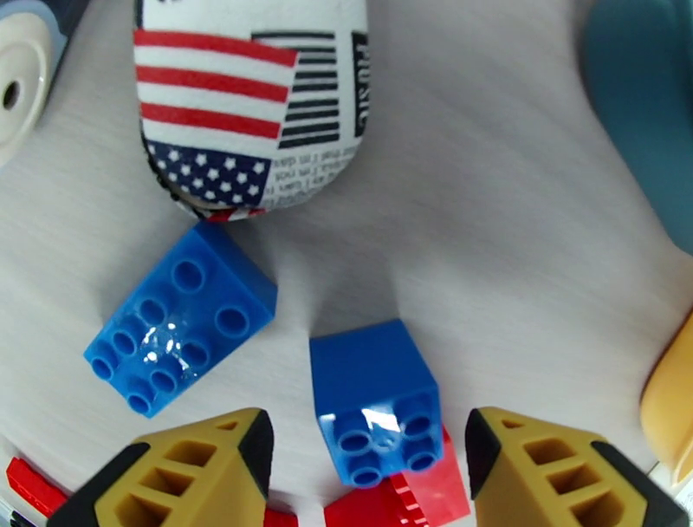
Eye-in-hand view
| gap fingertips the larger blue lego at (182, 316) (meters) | 0.058 |
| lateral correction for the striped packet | left |
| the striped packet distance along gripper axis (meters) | 0.013 |
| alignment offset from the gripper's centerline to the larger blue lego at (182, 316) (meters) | 0.046 to the left, then 0.033 up |
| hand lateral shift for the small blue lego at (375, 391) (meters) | 0.003 to the right |
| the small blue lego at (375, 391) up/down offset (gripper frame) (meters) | 0.015 up |
